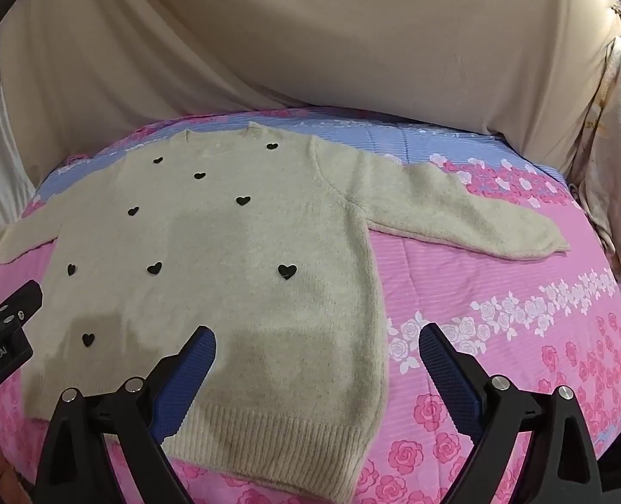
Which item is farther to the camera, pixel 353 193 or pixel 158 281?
pixel 353 193

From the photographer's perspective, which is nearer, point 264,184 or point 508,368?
point 508,368

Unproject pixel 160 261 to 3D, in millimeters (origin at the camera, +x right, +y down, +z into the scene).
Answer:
(-179, 10, 276)

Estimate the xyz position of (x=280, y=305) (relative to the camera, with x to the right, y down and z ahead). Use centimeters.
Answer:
(-2.9, 5.1, 24.7)

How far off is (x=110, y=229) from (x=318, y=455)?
1.281 ft

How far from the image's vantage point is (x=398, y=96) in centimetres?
45.7

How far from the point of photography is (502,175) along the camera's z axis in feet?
1.354

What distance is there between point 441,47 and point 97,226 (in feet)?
2.220

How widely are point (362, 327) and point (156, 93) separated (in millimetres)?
654

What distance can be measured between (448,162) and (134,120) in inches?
28.73

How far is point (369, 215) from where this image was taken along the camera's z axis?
0.325 meters

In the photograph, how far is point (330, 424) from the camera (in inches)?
7.02

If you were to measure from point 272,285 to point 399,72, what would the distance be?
0.461 meters

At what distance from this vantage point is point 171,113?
20.71 inches

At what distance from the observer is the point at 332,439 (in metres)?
0.169

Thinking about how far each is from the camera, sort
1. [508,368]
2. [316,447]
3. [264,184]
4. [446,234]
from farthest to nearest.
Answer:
[264,184] → [446,234] → [508,368] → [316,447]

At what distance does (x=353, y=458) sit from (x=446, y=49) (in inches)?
24.39

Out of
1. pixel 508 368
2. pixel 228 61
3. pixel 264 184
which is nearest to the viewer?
pixel 508 368

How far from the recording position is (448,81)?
15.50 inches

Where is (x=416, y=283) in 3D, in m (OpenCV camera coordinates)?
(0.115, 0.034, 0.269)

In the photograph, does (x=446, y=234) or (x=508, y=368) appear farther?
(x=446, y=234)

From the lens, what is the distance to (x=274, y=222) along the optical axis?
1.032 ft

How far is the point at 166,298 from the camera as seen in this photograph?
24.6 centimetres
